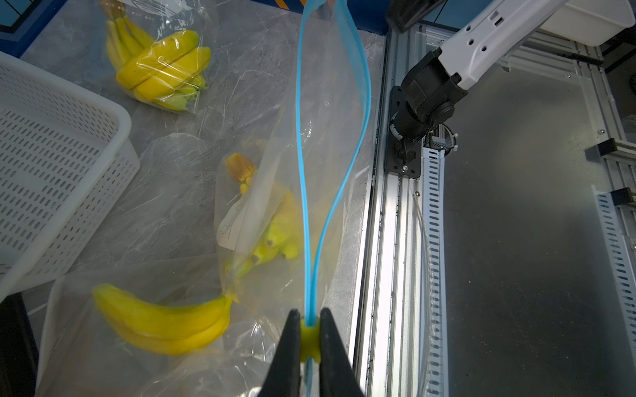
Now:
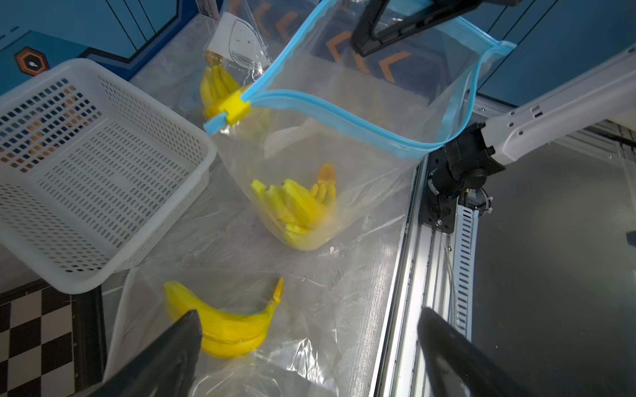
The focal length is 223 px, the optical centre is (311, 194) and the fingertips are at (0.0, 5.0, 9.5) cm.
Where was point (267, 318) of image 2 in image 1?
[224, 302]
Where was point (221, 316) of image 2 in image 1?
[164, 312]
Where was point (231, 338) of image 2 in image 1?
[179, 333]
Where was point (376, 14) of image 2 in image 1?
out of view
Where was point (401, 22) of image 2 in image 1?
out of view
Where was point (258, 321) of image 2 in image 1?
[211, 308]
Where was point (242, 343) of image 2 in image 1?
[196, 335]
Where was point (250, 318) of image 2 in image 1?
[201, 307]
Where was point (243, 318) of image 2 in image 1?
[191, 309]
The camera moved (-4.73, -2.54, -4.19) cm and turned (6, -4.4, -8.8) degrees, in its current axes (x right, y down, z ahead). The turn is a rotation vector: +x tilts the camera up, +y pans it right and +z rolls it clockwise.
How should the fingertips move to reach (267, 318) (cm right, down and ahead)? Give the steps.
In image 1: (224, 302)
Lens distortion: small
Without the rotation = (224, 302) rotated by (-6, 4.4, 8.8) degrees = (222, 314)
Parallax in x = 222 - 267 = -45 px
Pixels from centre = 222 - 311 = -89 px
Depth = (focal length × move right - pixels from centre × move ahead) / parallax = (223 × (-4.73) - (-89) × (-4.19)) / (-45) = (-1054.79 - 372.91) / (-45) = -1427.7 / (-45) = 31.7 cm
Right of the camera ≈ -6.2 cm
Down from the camera ≈ 16.5 cm
From the fingertips = (right, down, depth) - fingertips = (-6.2, 16.5, 31.7) - (0.0, 5.0, 9.5) = (-6.2, 11.5, 22.2) cm
If I closed now, would that point be between the fingertips? no
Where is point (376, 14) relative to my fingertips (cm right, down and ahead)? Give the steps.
In image 1: out of view, so can't triangulate
Estimated depth ≈ 15.9 cm
Right of the camera ≈ 4.7 cm
Down from the camera ≈ -12.1 cm
From the fingertips = (right, down, depth) - fingertips = (4.7, -12.1, 15.9) - (0.0, 5.0, 9.5) = (4.7, -17.1, 6.4) cm
If I closed now, would that point be between the fingertips? no
